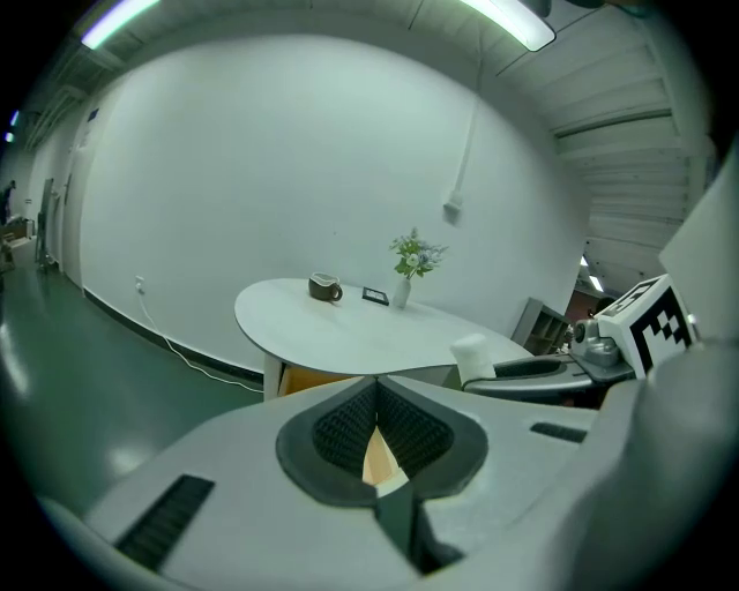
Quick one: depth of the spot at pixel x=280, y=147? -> about 0.604 meters
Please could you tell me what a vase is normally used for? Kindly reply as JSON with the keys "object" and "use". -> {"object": "vase", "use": "holding and displaying flowers"}
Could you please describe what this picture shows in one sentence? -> A fisheye view over a robot gripper shows a white table against a white wall, with a brown mug-like container, a small dark-framed item and a vase of flowers on it, and another gripper-like device to the right.
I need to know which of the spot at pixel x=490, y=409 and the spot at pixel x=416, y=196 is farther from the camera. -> the spot at pixel x=416, y=196
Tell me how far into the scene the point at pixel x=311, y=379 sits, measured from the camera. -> about 0.429 meters
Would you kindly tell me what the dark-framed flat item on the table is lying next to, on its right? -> A vase of flowers
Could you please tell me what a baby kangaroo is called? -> A baby kangaroo is called a joey.
